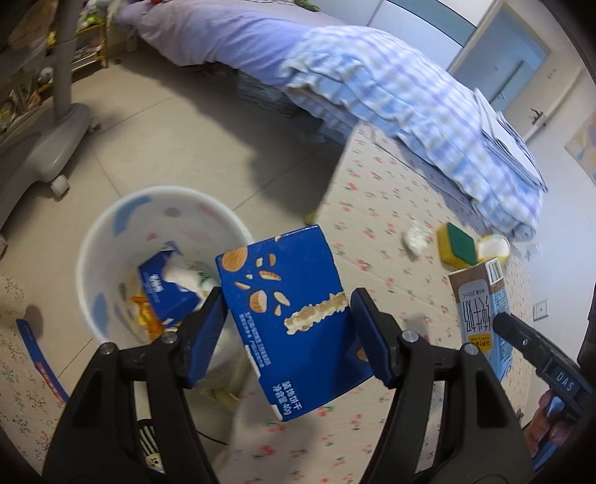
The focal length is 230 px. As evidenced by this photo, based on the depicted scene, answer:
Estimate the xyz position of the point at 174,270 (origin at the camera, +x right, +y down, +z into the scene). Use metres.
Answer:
(-0.163, 0.051, 0.298)

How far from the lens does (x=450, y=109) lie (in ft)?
1.045

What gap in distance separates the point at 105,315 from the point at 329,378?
0.217 m

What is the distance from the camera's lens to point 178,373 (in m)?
0.059

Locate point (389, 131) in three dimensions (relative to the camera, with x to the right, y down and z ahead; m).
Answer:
(0.196, -0.201, 0.385)

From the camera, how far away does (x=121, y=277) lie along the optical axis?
24.1cm

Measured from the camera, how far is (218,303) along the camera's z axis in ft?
0.323

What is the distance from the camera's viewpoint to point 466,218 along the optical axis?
0.384 m

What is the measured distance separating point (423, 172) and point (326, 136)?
0.556 meters

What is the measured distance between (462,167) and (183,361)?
1.598 ft

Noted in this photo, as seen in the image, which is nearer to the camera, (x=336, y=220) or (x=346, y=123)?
(x=336, y=220)

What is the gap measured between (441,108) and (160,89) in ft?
3.350

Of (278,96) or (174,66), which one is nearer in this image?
(278,96)

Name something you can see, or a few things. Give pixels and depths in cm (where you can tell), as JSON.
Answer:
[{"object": "blue biscuit box", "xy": [294, 320], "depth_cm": 10.0}, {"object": "grey wheeled stand", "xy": [56, 142]}, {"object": "white bin", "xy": [89, 261]}, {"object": "blue strip", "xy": [41, 365]}]

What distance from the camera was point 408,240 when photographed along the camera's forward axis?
0.883ft

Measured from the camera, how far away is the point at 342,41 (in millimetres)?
343

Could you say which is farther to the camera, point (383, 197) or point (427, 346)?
point (383, 197)

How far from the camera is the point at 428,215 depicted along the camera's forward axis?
33.0cm
